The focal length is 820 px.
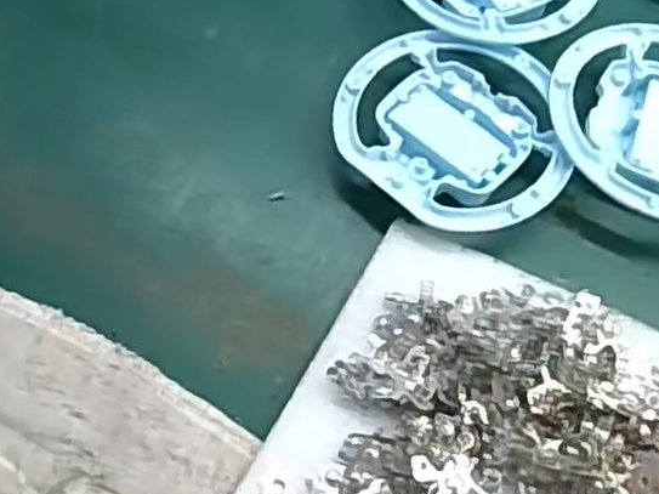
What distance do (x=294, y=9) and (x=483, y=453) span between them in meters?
0.249

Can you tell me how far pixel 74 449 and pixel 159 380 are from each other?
0.040 m

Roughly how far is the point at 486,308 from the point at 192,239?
13.1 centimetres

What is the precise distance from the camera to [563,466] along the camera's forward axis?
11.66 inches

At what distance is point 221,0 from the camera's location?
0.439 metres

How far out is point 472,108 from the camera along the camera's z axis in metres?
0.382

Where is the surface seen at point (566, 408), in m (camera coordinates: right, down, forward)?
(0.083, 0.057, 0.302)

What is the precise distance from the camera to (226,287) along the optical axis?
0.353 metres

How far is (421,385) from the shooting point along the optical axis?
31.0 cm

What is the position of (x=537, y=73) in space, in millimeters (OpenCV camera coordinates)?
(96, -81, 383)

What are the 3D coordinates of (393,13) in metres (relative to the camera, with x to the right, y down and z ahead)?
(0.032, -0.121, 0.419)

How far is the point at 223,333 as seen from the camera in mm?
340

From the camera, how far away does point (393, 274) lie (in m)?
0.344

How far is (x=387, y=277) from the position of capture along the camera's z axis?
343 mm

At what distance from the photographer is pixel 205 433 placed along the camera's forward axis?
314 mm

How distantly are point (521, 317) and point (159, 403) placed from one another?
0.469 ft

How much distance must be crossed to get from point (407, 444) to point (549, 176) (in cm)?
13.3
